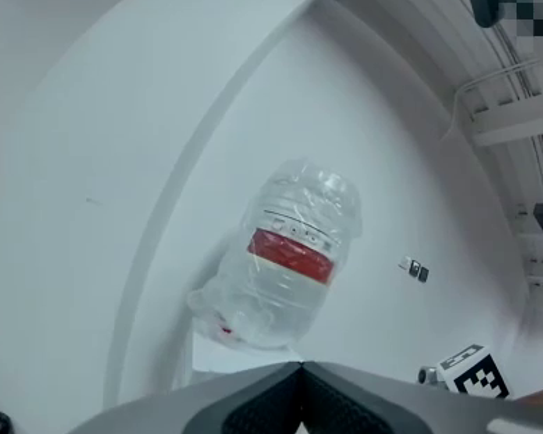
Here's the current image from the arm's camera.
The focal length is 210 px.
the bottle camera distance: 45.2 centimetres
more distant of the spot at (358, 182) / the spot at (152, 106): the spot at (358, 182)
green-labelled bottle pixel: can't see any green-labelled bottle
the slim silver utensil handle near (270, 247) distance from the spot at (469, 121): no slim silver utensil handle in this image
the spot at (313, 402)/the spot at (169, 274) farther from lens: the spot at (169, 274)
